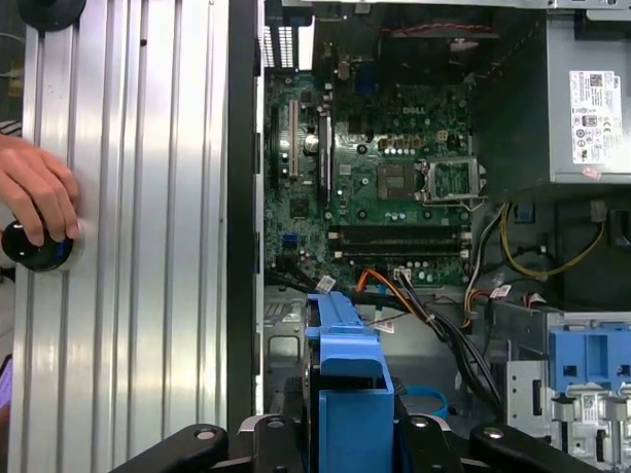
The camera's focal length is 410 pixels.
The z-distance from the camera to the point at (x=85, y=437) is 46.1cm.
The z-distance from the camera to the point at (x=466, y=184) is 46.7cm.
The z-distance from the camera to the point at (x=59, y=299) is 46.6cm.
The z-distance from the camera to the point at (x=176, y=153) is 48.0cm.
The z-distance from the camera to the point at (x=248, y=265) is 30.2cm.
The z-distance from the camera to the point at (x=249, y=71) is 30.9cm.
